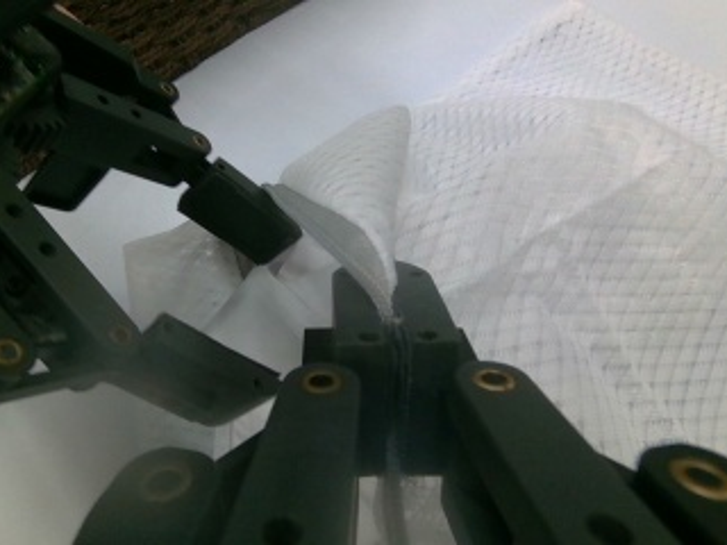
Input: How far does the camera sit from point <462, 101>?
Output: 277mm
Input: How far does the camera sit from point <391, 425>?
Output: 82mm
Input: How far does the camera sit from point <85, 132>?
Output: 132mm
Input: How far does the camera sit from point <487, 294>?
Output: 212mm
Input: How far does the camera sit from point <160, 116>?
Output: 152mm
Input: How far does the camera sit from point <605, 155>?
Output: 239mm
